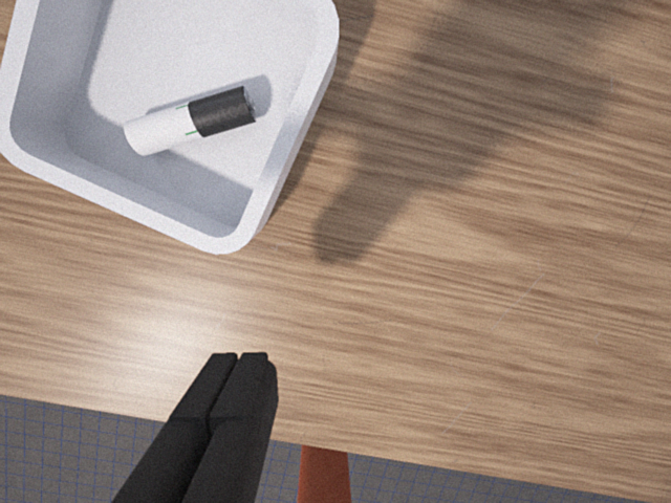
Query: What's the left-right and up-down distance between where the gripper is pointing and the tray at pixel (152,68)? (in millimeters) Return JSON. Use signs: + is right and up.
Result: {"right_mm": -44, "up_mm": 112}
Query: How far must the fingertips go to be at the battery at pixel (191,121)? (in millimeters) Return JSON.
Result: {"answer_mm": 101}
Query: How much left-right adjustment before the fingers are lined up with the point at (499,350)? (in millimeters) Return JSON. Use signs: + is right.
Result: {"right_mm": 121}
